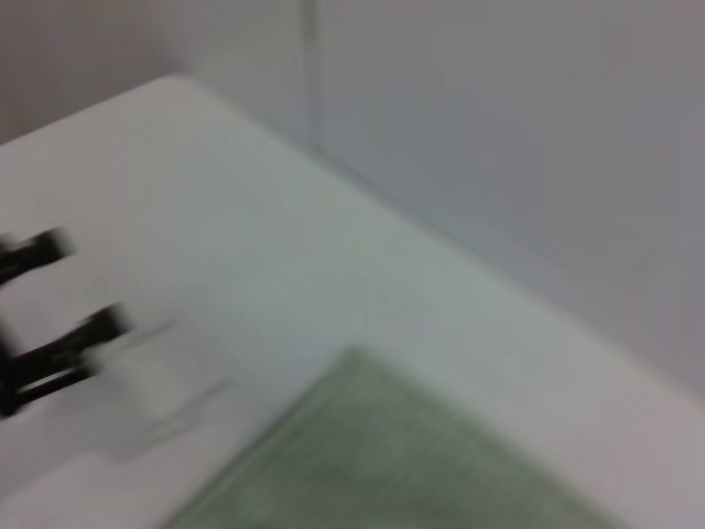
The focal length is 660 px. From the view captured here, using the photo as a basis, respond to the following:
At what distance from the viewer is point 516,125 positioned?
0.45 meters

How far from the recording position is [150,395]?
460 mm

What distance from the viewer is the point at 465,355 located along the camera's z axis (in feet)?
1.62

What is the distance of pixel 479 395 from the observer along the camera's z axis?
47.2cm

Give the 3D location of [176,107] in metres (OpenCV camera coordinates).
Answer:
(-0.187, -0.162, 0.687)

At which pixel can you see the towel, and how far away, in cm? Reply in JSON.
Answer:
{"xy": [419, 464], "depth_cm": 42.7}

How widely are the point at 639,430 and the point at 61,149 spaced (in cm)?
55.0

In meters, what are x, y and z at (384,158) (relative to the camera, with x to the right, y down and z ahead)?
(0.022, -0.092, 0.570)

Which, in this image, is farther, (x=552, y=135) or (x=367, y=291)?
(x=367, y=291)

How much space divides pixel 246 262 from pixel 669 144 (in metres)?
0.32

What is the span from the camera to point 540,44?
39.8 centimetres

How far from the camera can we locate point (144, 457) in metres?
0.43

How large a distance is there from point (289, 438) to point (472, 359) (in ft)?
0.48

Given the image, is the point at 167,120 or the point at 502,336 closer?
the point at 502,336

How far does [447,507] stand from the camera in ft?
1.34

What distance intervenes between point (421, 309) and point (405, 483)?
0.15 m

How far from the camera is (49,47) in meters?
0.97
